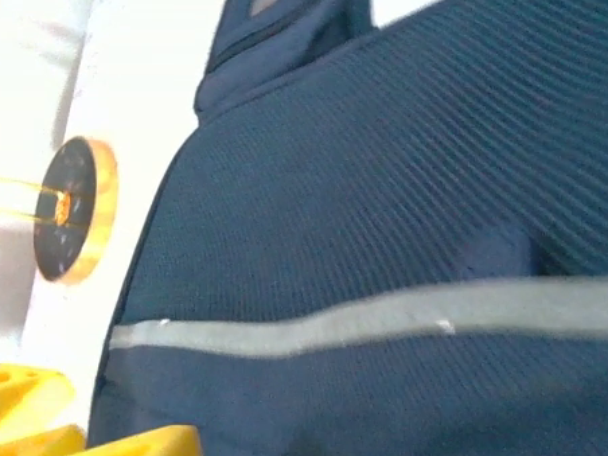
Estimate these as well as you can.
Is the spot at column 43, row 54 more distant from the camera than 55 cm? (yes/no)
yes
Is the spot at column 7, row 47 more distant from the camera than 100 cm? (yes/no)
no
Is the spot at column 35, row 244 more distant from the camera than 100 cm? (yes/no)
no
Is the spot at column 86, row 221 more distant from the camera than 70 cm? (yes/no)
no
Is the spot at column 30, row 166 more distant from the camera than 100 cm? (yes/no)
no
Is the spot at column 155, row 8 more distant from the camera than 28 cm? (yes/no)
yes
